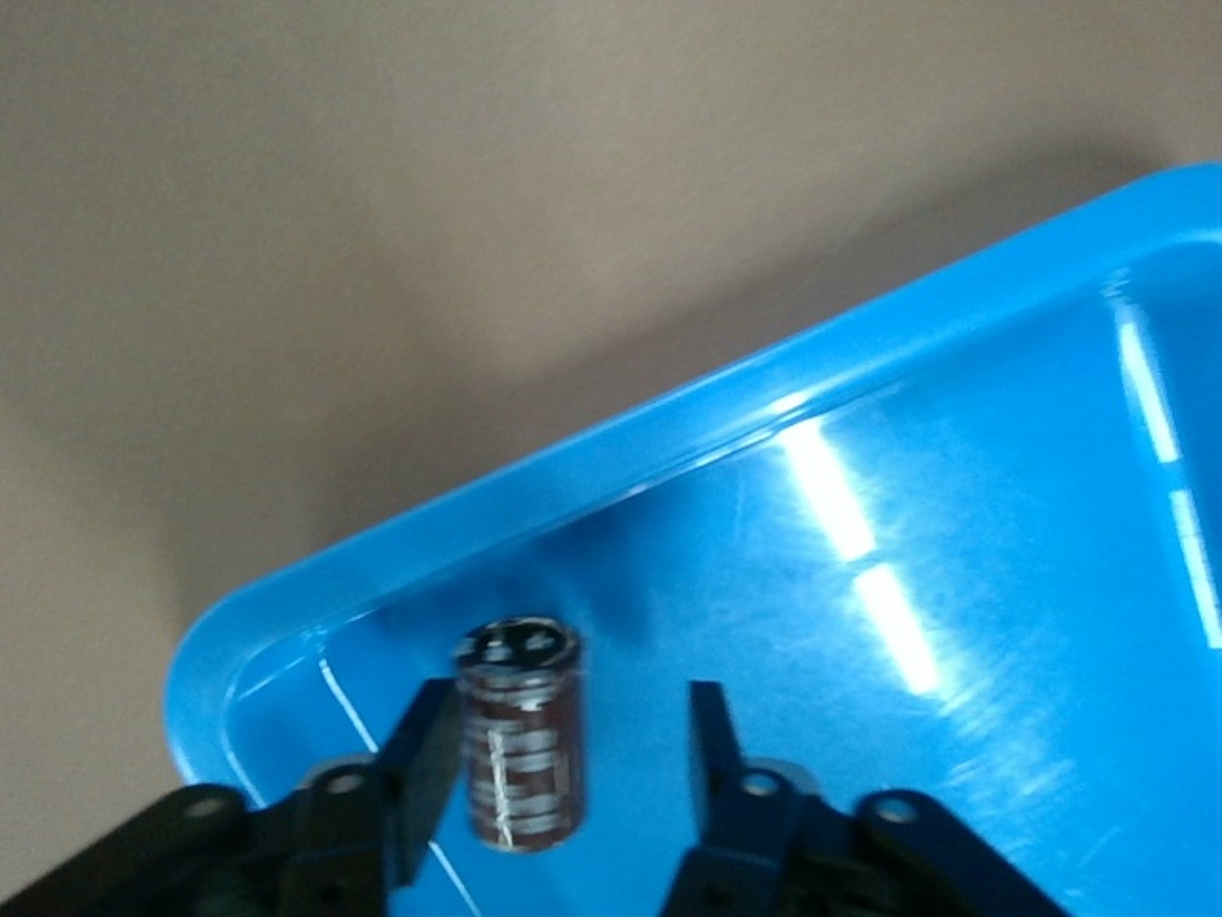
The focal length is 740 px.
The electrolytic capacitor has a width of 2.5 centimeters.
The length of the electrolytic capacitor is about 4.7 centimeters.
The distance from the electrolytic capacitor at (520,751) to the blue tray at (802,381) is 9.0 centimeters.
